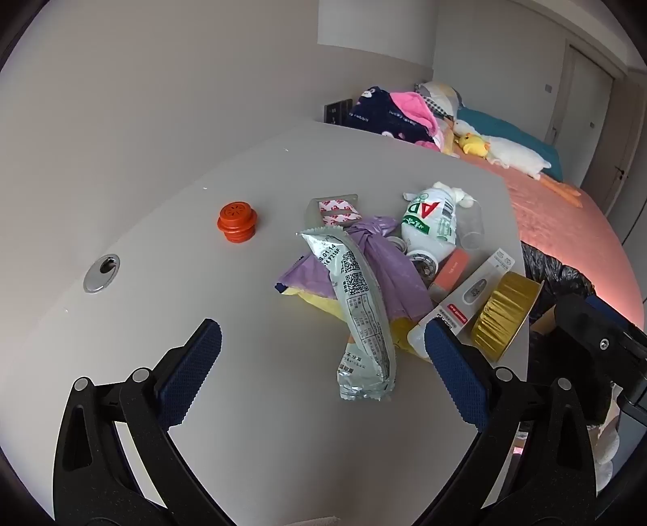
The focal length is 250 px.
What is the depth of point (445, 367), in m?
0.082
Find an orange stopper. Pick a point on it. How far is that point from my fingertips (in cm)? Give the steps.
Where the fingertips would meet: pixel (324, 323), depth: about 13.1 cm
Orange stopper: pixel (237, 221), depth: about 23.9 cm
Ahead = object depth - fingertip depth = 23.9 - 13.1 = 10.8 cm
Right of the fingertips: about -8.8 cm
Down from the fingertips: about -7.1 cm
Straight-line distance = sqrt(ahead^2 + right^2 + down^2) = sqrt(10.8^2 + (-8.8)^2 + (-7.1)^2) = 15.6 cm
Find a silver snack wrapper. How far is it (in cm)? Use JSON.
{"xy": [367, 367], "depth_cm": 14.1}
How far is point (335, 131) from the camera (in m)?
0.528
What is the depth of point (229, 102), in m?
0.336
